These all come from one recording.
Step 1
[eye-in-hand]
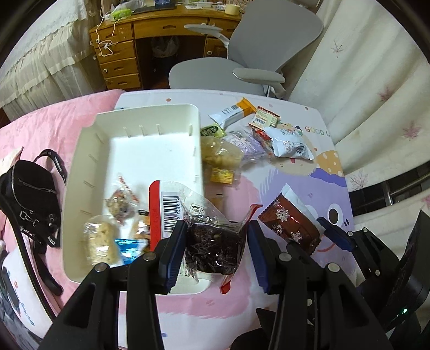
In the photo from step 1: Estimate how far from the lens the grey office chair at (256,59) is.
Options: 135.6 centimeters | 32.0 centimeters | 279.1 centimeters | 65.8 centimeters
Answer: 65.8 centimeters
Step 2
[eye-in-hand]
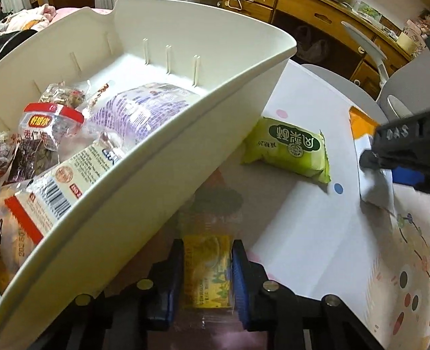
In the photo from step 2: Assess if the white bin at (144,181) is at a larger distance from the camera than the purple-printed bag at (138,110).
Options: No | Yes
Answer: No
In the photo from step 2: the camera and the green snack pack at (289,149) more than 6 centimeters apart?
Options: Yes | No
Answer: Yes
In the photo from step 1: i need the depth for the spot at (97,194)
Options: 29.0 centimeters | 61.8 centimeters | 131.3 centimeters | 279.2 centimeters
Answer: 29.0 centimeters
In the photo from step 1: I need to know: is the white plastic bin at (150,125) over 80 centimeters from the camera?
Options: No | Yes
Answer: No
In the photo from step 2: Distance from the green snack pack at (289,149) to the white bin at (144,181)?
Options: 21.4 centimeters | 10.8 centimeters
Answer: 10.8 centimeters
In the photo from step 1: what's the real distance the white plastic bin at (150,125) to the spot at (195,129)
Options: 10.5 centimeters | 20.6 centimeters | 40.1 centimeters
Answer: 10.5 centimeters
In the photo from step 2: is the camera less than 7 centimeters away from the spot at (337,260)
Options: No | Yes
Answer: No
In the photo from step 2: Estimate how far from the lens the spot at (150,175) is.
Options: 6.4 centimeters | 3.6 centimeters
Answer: 6.4 centimeters
